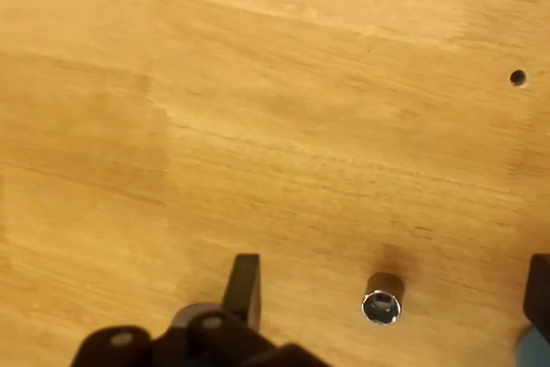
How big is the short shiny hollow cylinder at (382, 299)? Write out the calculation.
Real span: about 3.7 cm
Opposite edges: (378, 324), (388, 273)
Span in the image = sqrt((388 - 378)^2 + (324 - 273)^2) = 52 px
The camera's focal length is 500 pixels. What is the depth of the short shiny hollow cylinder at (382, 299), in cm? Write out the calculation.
Depth = focal length * real span / span in the image = 500 * 3.7 / 52 = 35.6 cm
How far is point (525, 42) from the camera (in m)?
0.29
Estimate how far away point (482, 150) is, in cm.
31.6
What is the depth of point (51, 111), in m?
0.39
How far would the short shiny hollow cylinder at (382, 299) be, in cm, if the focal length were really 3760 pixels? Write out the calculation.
Depth = focal length * real span / span in the image = 3760 * 3.7 / 52 = 267.5 cm
